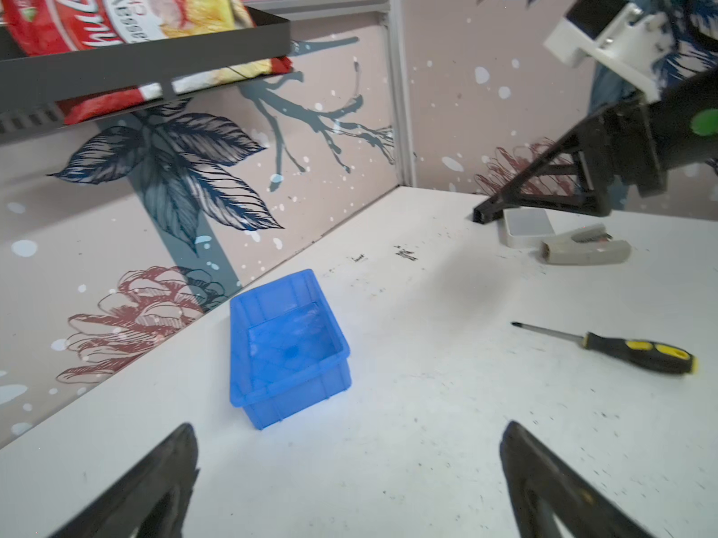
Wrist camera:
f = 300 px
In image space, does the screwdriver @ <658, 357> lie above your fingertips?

Yes.

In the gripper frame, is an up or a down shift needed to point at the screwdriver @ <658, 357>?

Down.

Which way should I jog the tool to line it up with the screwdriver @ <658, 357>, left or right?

Right.

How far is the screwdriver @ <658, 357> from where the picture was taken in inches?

11.5 inches.

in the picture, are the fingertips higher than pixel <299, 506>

Yes.

